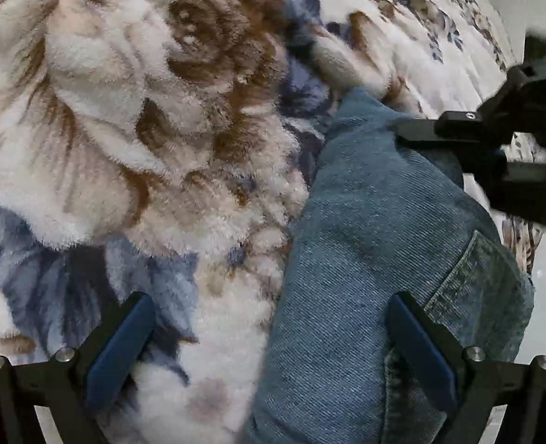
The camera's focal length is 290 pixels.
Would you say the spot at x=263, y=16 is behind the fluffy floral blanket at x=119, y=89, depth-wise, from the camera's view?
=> yes
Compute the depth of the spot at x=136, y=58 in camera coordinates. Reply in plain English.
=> Measured from the camera, the spot at x=136, y=58 is 12.0 centimetres away.
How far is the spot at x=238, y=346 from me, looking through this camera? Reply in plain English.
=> The depth of the spot at x=238, y=346 is 15.1 centimetres.
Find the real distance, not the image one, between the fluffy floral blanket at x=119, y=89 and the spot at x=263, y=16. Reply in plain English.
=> Taking depth into account, the fluffy floral blanket at x=119, y=89 and the spot at x=263, y=16 are 11.0 centimetres apart.
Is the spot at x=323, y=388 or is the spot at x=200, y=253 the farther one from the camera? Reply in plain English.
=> Out of the spot at x=323, y=388 and the spot at x=200, y=253, the one further from the camera is the spot at x=200, y=253.
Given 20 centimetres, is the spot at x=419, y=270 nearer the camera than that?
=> yes
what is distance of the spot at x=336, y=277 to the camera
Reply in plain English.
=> From the viewpoint of this photo, the spot at x=336, y=277 is 14.3 centimetres away.
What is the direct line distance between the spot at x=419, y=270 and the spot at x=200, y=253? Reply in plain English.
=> The spot at x=419, y=270 and the spot at x=200, y=253 are 11.3 centimetres apart.
